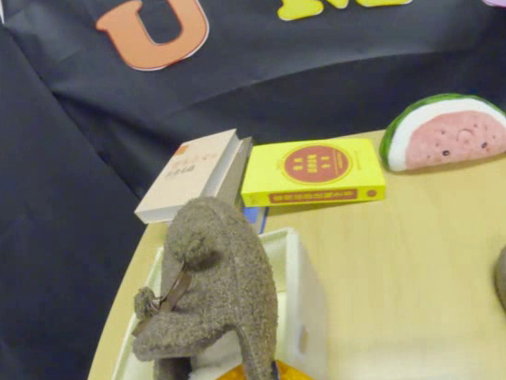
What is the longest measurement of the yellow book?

About 26.4 centimeters.

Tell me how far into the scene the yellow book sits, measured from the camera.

About 54.9 centimeters.

